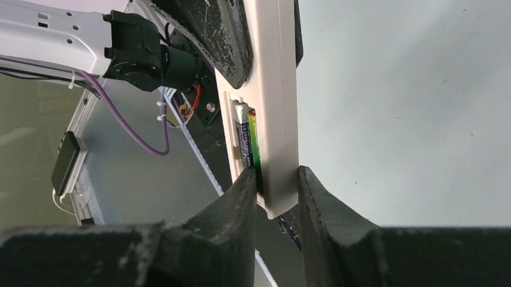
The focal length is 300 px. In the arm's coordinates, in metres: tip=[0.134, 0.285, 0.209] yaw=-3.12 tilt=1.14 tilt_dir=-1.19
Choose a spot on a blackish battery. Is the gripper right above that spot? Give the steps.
Blackish battery: pixel (241, 107)
Spot straight below the gripper: (395, 173)
Error right in the picture ≈ 0.000 m
Error up in the picture ≈ 0.028 m
Picture right, in the arm's axes = (cos(yaw), sin(yaw)) = (cos(-3.12), sin(-3.12)) = (-1.000, -0.022)
Picture up, in the arm's axes = (-sin(yaw), cos(yaw)) = (0.022, -1.000)
Move = error right × picture right + error up × picture up = 0.000 × (-1.000, -0.022) + 0.028 × (0.022, -1.000) = (0.001, -0.028) m
New position = tip + move = (0.134, 0.285) + (0.001, -0.028) = (0.135, 0.257) m
Distance to move = √(0.001² + (-0.028)²) = 0.028 m
Lined up (within 0.02 m)? 0.028 ≥ 0.02, so no
